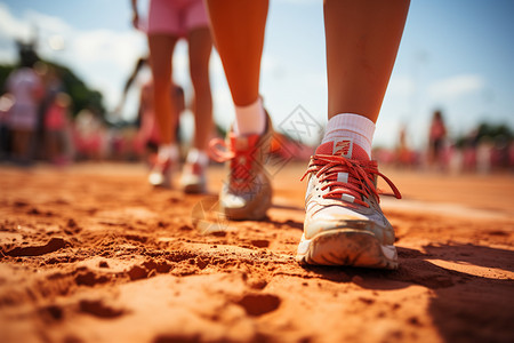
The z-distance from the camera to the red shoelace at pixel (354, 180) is 449 mm.
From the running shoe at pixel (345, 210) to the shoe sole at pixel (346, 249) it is 48 mm.
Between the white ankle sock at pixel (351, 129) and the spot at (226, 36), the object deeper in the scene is the spot at (226, 36).
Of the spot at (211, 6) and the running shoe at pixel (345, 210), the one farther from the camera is the spot at (211, 6).
